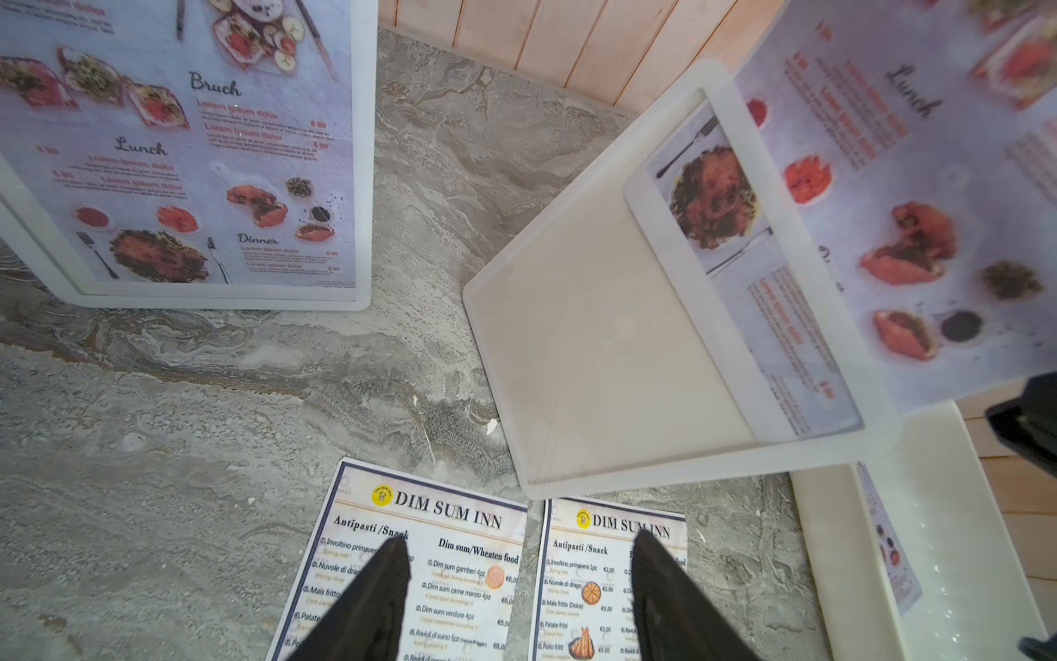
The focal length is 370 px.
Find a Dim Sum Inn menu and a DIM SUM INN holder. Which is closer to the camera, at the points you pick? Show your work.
Dim Sum Inn menu: pixel (460, 529), depth ≈ 25.9 cm
DIM SUM INN holder: pixel (622, 411), depth ≈ 20.9 cm
Comparison: 20.9 < 25.9
Closer to the camera: DIM SUM INN holder
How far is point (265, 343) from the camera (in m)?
0.25
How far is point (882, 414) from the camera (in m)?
0.13
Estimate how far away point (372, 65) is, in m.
0.16
